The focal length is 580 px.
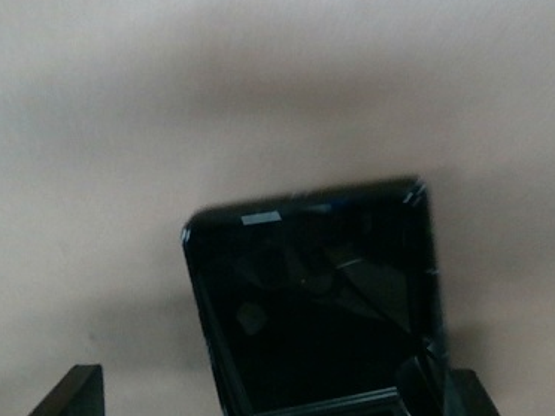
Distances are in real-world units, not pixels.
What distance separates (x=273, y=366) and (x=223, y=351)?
1.6 cm

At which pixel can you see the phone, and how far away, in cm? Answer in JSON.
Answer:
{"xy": [314, 322], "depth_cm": 17.6}

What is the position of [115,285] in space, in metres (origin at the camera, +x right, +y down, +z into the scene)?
(-0.049, 0.023, 0.182)

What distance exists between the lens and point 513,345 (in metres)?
0.180

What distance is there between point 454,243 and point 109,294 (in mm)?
106

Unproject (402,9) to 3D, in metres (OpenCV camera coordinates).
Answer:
(0.033, -0.052, 0.147)

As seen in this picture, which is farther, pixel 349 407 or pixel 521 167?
pixel 349 407

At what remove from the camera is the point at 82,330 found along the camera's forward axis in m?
0.189

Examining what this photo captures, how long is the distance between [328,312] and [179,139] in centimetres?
6.7

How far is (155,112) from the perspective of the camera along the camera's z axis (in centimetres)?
16.1

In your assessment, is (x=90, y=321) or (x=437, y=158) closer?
(x=437, y=158)

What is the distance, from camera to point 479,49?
0.490 ft

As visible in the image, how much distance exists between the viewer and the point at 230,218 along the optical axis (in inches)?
6.59

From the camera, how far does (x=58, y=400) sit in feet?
0.450

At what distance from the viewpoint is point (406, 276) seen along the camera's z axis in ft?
0.555

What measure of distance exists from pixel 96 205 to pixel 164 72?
0.045 m

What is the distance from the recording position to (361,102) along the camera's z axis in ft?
0.513
